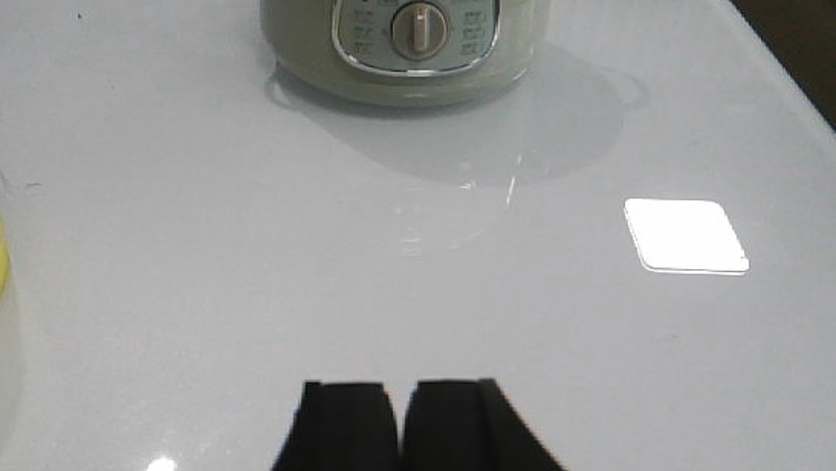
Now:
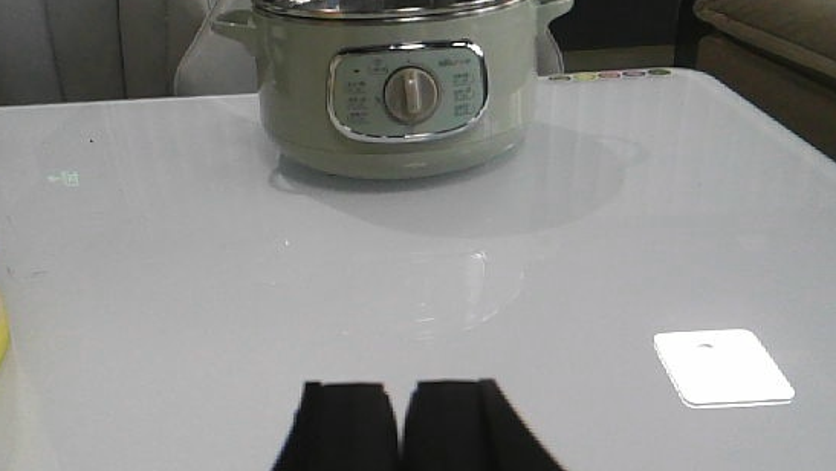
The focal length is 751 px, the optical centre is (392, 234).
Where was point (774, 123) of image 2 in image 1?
[780, 69]
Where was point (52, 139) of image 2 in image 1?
[38, 8]
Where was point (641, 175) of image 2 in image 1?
[639, 123]
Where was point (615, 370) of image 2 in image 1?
[583, 356]
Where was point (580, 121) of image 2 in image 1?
[587, 45]
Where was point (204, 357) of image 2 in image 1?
[198, 302]
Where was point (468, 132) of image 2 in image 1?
[473, 70]
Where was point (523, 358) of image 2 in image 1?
[500, 334]
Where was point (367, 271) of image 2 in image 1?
[359, 217]
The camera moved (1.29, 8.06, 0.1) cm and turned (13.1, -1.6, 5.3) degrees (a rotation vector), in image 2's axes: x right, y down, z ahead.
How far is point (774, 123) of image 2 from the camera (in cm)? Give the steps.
Same point in image 1: (780, 69)
Lens distortion: small
Corrected for the turn = (780, 69) rotated by (-13.1, 1.6, -5.3) degrees = (786, 207)
Disparity in y = 207 - 123 = 84 px
Pixels from centre = 207 - 234 = -27 px
Depth = (focal length * move down - pixels from centre * move ahead) / disparity = (751 * 8.06 - (-27) * 0.1) / 84 = (6053.06 - (-2.7)) / 84 = 6055.76 / 84 = 72.1 cm
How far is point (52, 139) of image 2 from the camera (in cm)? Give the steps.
Same point in image 1: (38, 8)
Lens distortion: small
Corrected for the turn = (38, 8) rotated by (-13.1, 1.6, -5.3) degrees = (65, 218)
Disparity in y = 218 - 139 = 79 px
Pixels from centre = 218 - 234 = -16 px
Depth = (focal length * move down - pixels from centre * move ahead) / disparity = (751 * 8.06 - (-16) * 0.1) / 79 = (6053.06 - (-1.6)) / 79 = 6054.66 / 79 = 76.6 cm
